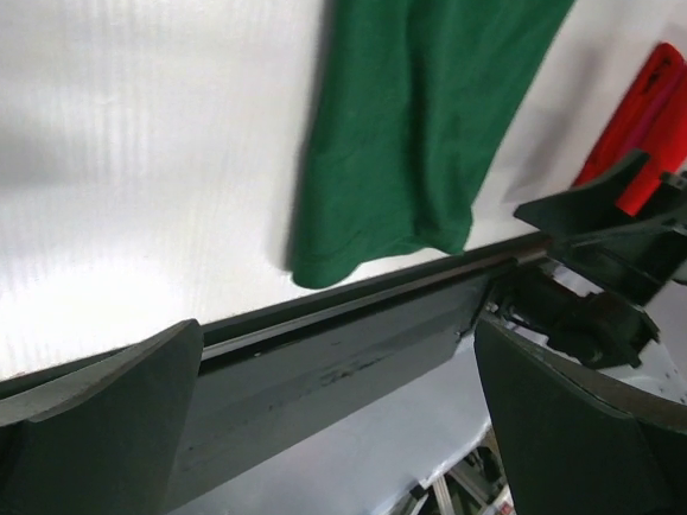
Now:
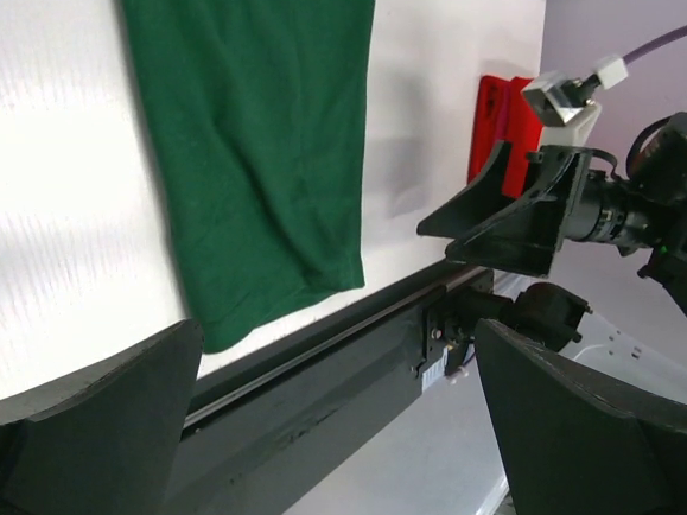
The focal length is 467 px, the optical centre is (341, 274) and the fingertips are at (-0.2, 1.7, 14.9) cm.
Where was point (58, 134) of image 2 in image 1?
out of view
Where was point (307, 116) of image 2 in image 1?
[492, 41]
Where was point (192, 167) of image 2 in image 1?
[368, 69]
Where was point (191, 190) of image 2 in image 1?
[355, 97]
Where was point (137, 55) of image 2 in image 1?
out of view
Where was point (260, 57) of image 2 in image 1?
out of view
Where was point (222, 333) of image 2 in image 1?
[328, 270]
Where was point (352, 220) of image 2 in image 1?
[478, 174]
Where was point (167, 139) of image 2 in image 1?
[355, 23]
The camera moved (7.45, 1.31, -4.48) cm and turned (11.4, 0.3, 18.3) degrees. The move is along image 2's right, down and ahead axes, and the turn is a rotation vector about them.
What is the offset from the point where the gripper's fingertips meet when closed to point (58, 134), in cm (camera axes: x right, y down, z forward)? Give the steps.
Same point in image 1: out of view, so can't triangulate
Depth by eye ≈ 22.7 cm
Right of the camera ≈ -13.9 cm
Down from the camera ≈ -6.9 cm
Offset = (right, down, depth) - fingertips = (-13.9, -6.9, 22.7) - (-0.2, 1.7, 14.9) = (-13.7, -8.6, 7.8) cm
If I closed now, would that point be between the fingertips? no
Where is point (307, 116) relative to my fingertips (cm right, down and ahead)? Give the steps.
Same point in image 1: (492, 41)
Lens distortion: small
Corrected for the turn = (492, 41) rotated by (-11.4, -0.3, -18.3) degrees = (417, 115)
Parallax in x = 417 - 307 = 110 px
Pixels from centre = 417 - 341 = 76 px
Depth = (focal length × move right - pixels from centre × move ahead) / parallax = (467 × 7.45 - 76 × (-4.48)) / 110 = (3479.15 - (-340.48)) / 110 = 3819.63 / 110 = 34.7 cm
Right of the camera = (x - centre x) × depth / focal length = (307 - 341) × 34.7 / 467 = -2.5 cm
Down from the camera = (y - centre y) × depth / focal length = (116 - 274) × 34.7 / 467 = -11.7 cm
Offset = (right, down, depth) - fingertips = (-2.5, -11.7, 34.7) - (-0.2, 1.7, 14.9) = (-2.3, -13.4, 19.8) cm
If I closed now, would that point be between the fingertips? no
